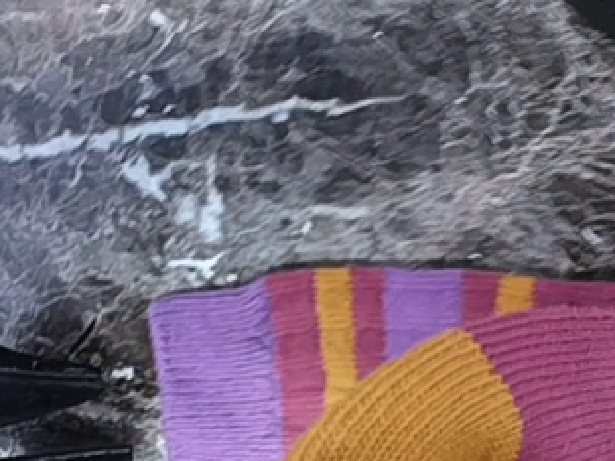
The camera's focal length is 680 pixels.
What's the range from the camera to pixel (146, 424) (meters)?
0.214

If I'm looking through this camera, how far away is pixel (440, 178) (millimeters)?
195

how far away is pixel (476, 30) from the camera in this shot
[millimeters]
195

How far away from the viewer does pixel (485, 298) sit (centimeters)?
18.4

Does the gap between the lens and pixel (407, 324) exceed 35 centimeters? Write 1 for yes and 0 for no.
0

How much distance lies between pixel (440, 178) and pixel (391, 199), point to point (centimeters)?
1.6

